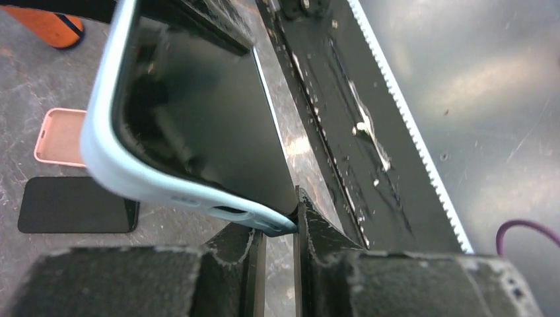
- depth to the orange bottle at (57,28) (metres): 0.37
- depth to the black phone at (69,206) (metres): 0.36
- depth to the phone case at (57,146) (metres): 0.38
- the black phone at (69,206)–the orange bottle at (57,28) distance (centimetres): 24
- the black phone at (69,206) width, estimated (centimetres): 7
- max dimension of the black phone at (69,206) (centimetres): 15
